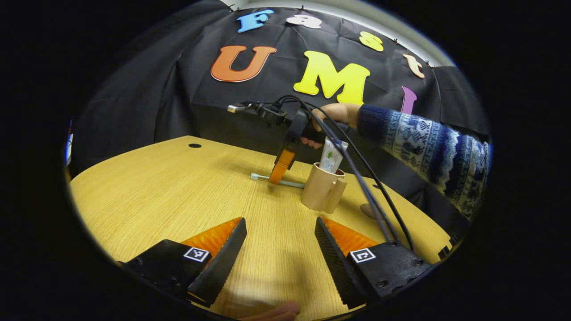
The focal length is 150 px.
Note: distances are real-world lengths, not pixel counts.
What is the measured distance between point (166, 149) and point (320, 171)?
1.493 ft

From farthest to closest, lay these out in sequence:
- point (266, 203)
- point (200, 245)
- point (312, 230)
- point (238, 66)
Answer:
point (238, 66) > point (266, 203) > point (312, 230) > point (200, 245)

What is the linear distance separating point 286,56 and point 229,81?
0.974 feet

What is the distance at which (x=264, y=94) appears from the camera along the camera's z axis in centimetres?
52.9

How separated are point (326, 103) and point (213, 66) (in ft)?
1.867

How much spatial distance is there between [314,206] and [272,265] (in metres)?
0.172

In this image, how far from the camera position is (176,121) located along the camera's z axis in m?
0.519

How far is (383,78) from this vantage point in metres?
0.489

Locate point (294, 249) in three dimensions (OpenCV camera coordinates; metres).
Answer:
(0.015, 0.131, 0.162)

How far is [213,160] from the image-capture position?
381 millimetres

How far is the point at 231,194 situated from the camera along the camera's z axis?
9.90 inches

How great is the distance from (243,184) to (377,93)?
757mm

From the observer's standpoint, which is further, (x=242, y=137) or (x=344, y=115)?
(x=242, y=137)

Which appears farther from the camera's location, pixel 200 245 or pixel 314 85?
pixel 314 85

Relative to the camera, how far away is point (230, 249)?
9.0 centimetres

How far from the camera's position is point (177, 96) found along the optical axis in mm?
474

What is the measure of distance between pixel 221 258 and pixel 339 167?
2.210 ft

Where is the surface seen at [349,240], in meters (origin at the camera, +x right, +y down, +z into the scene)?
(0.055, 0.072, 0.094)

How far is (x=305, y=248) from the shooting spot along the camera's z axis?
0.167 meters

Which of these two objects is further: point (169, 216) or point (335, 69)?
point (335, 69)

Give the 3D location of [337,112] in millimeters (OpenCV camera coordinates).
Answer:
(115, -127, 270)

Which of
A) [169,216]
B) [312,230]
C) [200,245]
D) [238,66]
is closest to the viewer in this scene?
[200,245]

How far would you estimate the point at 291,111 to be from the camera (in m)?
0.550
